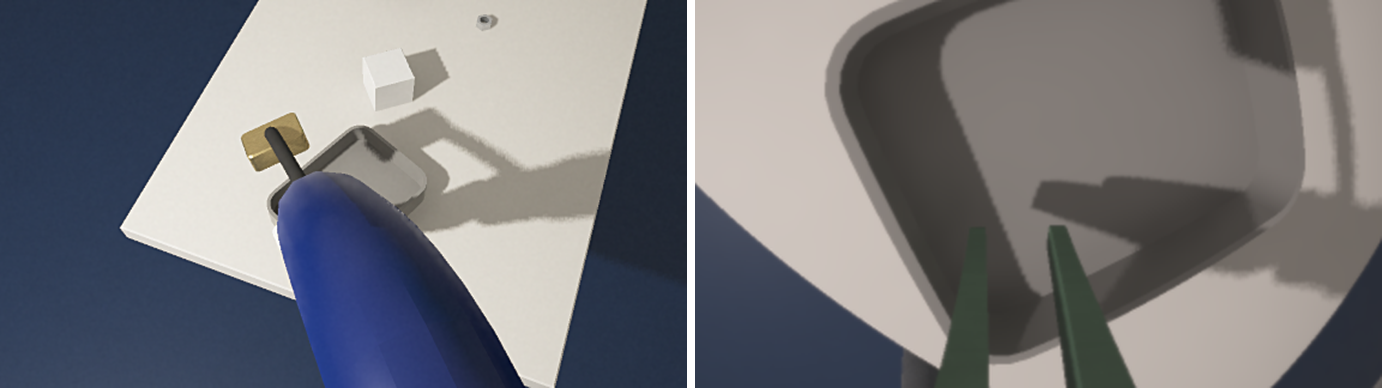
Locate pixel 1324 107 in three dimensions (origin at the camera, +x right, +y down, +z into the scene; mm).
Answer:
(168, -49, 178)

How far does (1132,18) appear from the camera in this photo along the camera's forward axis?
131 millimetres

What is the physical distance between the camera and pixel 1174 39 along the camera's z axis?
0.453 ft

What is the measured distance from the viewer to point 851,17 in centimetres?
10.8

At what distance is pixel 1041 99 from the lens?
131 mm

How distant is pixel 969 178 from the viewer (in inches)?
5.20

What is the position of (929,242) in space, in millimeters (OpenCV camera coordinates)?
(-39, 18, 135)

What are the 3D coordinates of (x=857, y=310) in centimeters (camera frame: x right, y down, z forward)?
(-7.2, 4.8, 13.8)

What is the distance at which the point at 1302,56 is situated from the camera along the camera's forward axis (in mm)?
164

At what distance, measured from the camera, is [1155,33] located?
0.444ft

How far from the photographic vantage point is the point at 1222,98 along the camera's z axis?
0.152m

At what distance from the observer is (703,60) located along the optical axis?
94mm
